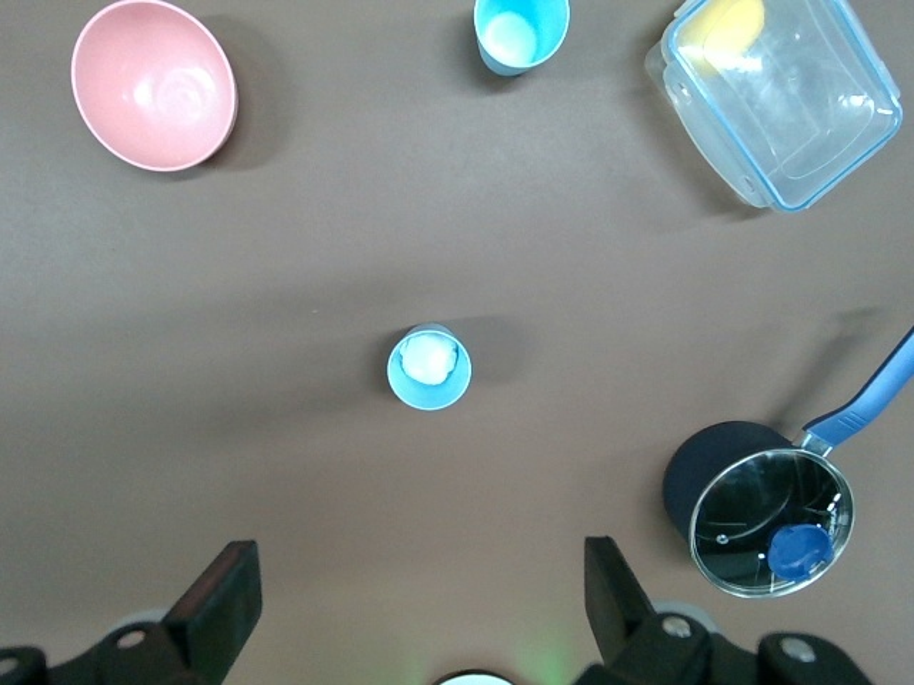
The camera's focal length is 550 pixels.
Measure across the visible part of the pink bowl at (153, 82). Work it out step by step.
Physical size ≈ 13.1 cm
Edge pixels: (73, 85), (234, 85)
Size in the image = 234 - 73 = 161 px
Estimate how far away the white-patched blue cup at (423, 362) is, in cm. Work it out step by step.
Physical size ≈ 8.4 cm
Edge pixels: (400, 340), (459, 398)
Size in the image = √((459 - 400)² + (398 - 340)²) = 83 px
Depth = focal length · physical size / size in the image = 550 · 8.4 / 83 = 55.7 cm
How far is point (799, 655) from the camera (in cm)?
9.3
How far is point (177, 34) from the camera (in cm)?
48.1
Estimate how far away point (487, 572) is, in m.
0.658
